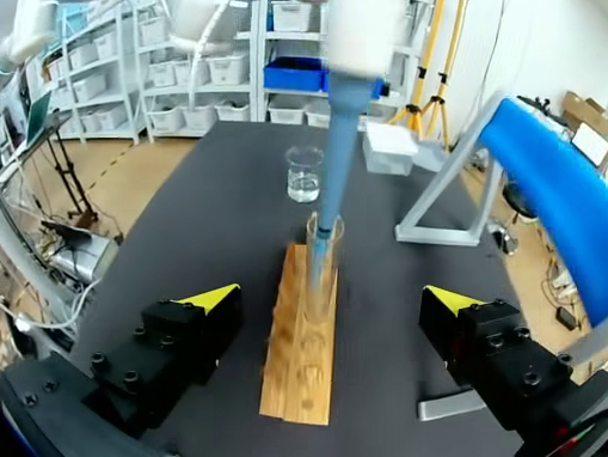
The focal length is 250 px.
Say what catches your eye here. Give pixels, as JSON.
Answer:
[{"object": "clear tube", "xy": [320, 269]}]

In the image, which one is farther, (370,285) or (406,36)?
(406,36)

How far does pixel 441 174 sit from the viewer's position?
0.308 meters

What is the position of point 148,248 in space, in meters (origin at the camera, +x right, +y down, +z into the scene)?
(-0.263, 0.040, 0.368)

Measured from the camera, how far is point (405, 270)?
360 mm

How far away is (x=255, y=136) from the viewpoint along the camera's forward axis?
0.631 m

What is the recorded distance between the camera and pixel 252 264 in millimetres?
365

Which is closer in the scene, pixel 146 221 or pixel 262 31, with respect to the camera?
pixel 146 221

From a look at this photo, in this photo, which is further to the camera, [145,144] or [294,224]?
[145,144]

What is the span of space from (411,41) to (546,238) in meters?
2.051

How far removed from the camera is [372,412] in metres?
0.224

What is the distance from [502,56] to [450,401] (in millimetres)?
2736

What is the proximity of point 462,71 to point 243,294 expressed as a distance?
2501 millimetres

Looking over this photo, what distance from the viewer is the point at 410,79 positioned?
1.760 metres

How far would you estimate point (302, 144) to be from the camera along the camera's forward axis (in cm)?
60.9

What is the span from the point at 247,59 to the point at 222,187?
1643 mm

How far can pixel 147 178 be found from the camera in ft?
5.730

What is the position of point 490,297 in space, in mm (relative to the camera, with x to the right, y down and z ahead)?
(292, 121, 314)
